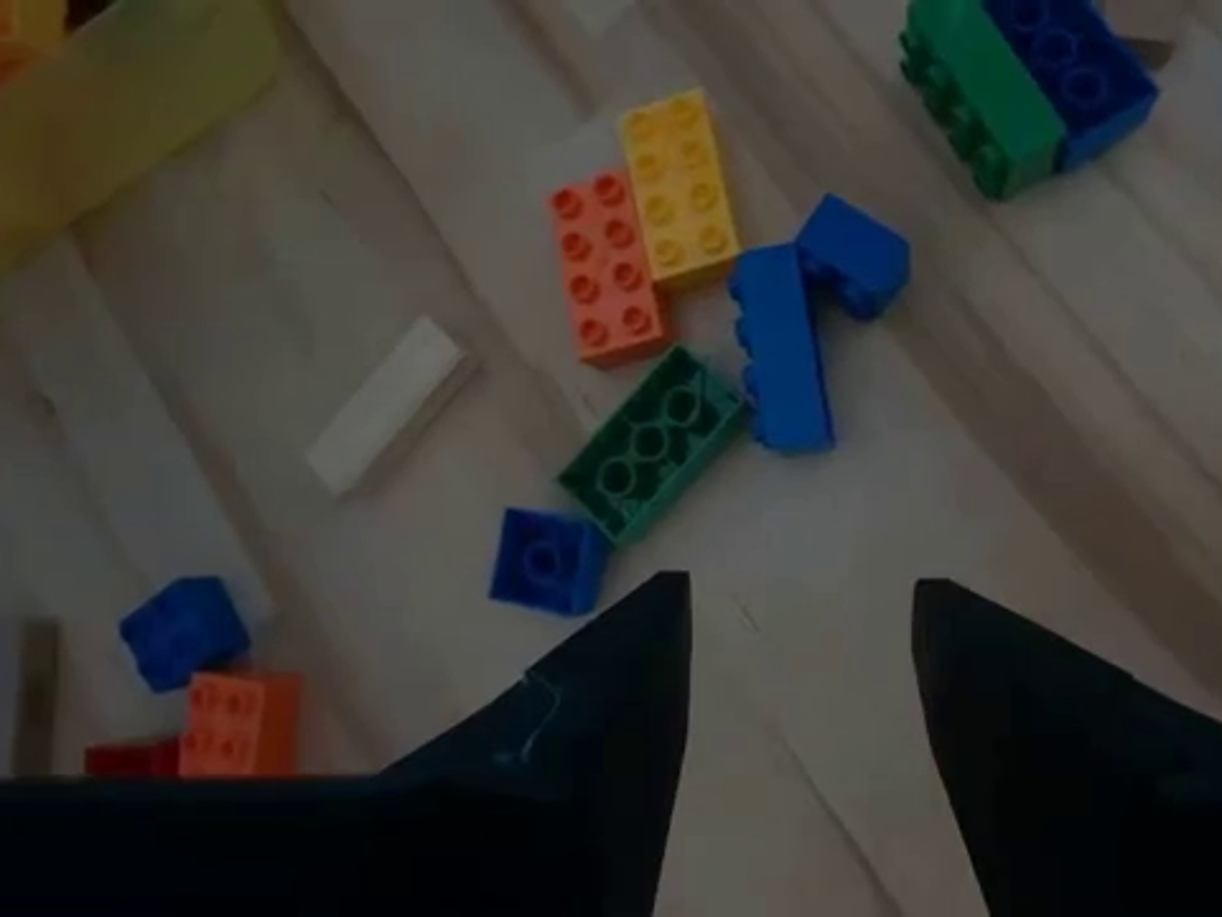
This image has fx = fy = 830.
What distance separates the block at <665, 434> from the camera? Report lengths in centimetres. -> 27.3
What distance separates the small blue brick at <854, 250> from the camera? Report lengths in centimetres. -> 25.8
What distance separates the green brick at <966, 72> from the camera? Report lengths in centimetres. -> 25.6
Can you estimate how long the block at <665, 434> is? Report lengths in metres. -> 0.063
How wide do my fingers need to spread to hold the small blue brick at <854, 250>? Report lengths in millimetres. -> 24
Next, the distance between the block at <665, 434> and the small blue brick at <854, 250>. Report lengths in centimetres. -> 8.4
